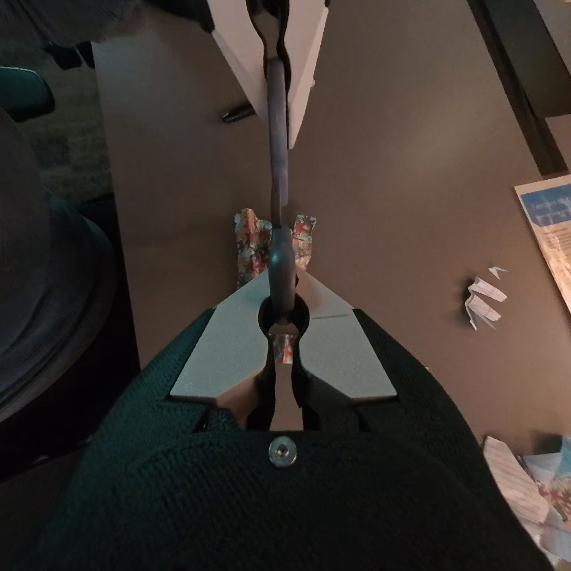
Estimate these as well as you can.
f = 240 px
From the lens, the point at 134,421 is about 5.9cm away.
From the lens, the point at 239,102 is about 31.5cm away.
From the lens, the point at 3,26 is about 23.5cm away.
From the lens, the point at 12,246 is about 22.9cm away.
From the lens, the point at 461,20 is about 38.2cm away.
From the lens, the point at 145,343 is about 25.2cm away.
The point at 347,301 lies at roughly 28.3cm from the camera.
